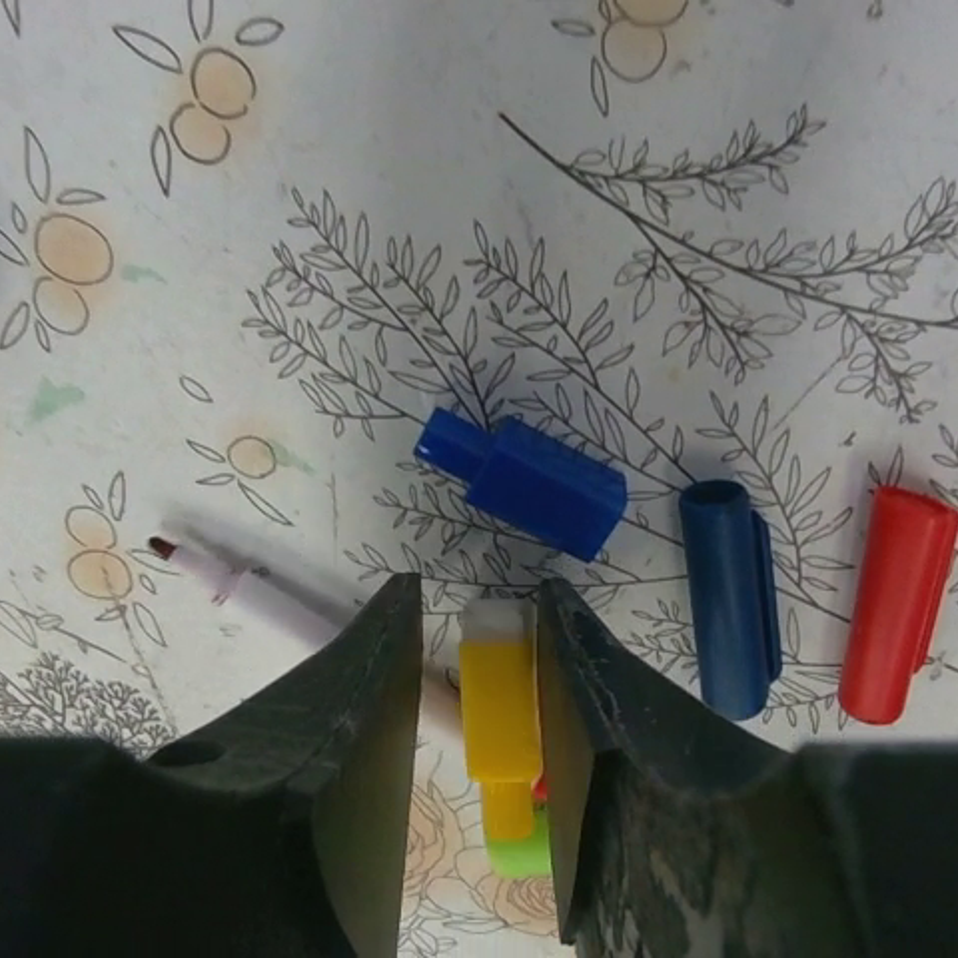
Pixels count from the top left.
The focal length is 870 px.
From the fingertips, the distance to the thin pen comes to 4.7 centimeters.
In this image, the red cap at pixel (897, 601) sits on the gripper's right.
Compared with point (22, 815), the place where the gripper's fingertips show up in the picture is higher.
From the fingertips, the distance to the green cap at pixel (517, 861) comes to 6.0 centimeters.
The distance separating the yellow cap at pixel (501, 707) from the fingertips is 2.0 centimeters.
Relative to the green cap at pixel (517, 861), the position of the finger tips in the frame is higher.
